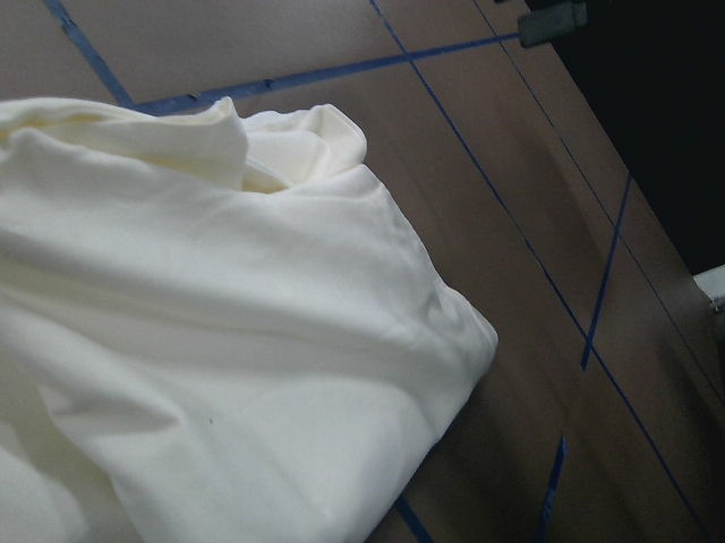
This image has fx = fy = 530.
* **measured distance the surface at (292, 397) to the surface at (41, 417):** 10.7 cm
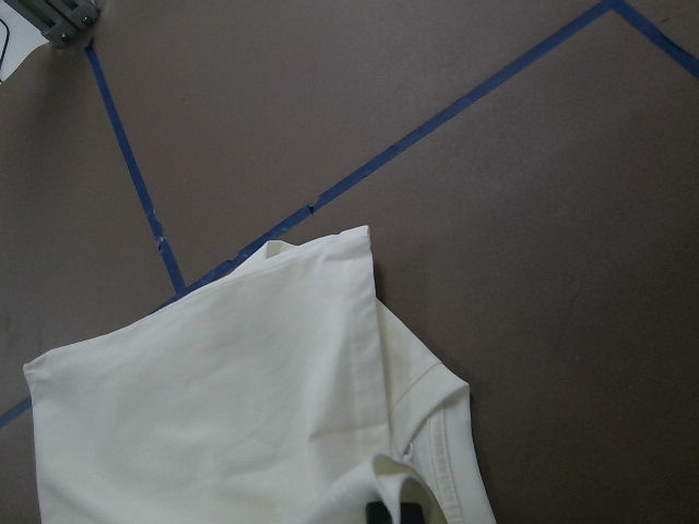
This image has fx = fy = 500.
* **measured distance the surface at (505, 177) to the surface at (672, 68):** 12.7 cm
